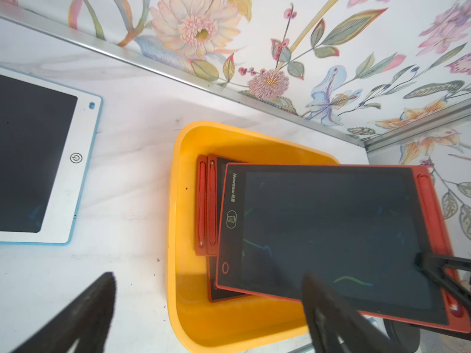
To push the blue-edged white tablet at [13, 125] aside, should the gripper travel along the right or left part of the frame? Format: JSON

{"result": "left"}

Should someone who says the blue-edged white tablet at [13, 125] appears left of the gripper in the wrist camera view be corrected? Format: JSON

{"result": "no"}

